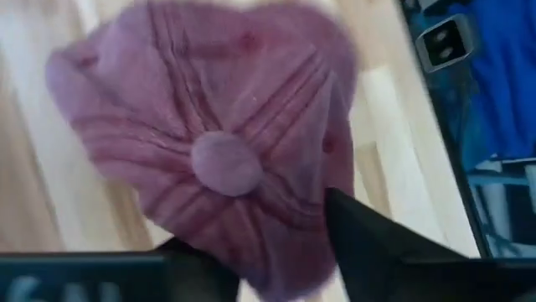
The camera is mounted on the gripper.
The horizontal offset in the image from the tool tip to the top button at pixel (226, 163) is 0.024 m left.
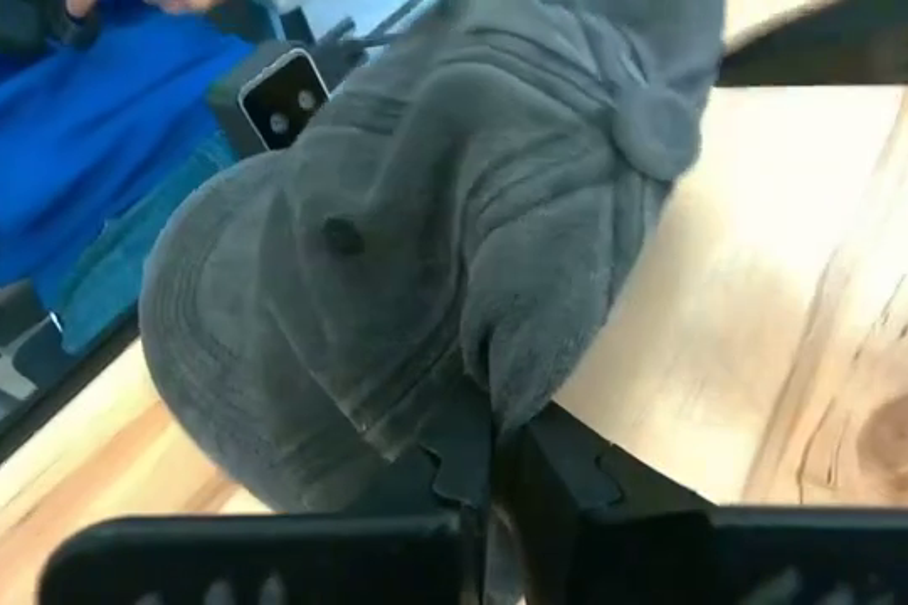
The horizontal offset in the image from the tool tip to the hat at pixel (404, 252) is 0.019 m left.
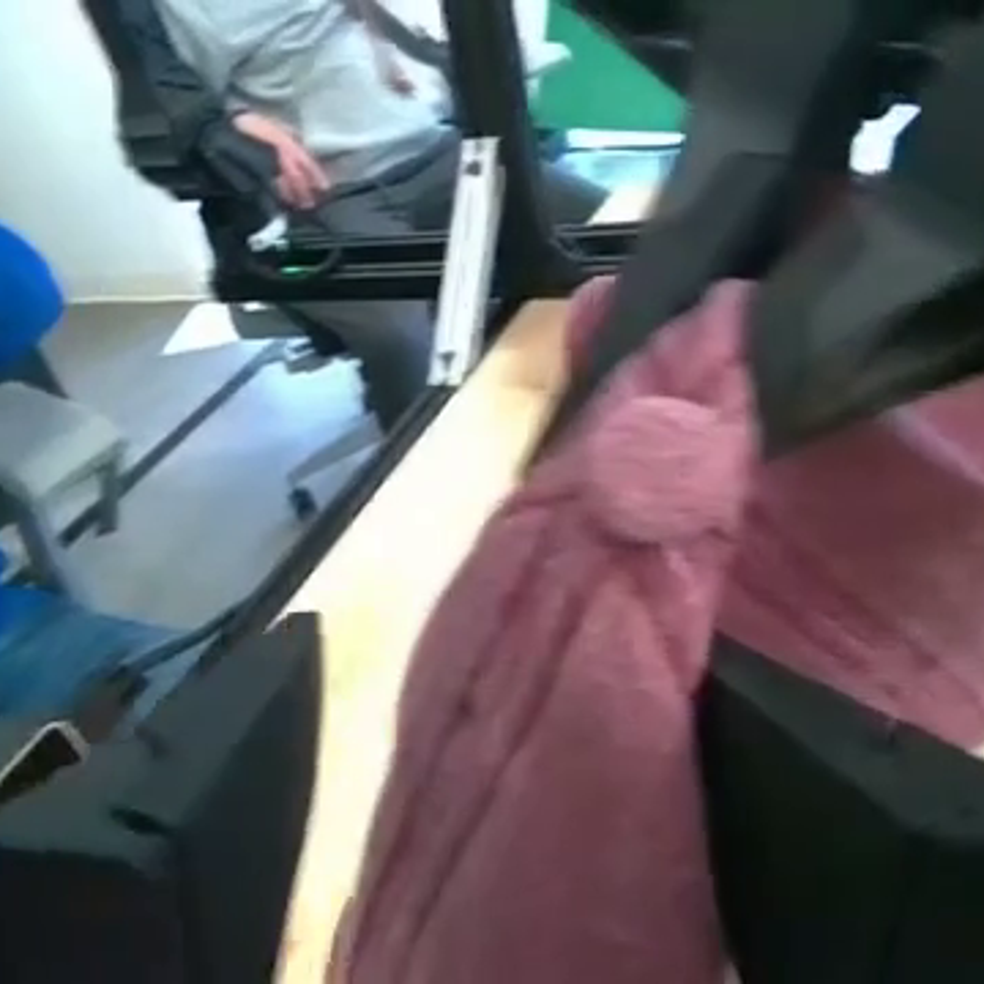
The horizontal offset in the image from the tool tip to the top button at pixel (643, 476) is 0.014 m right.
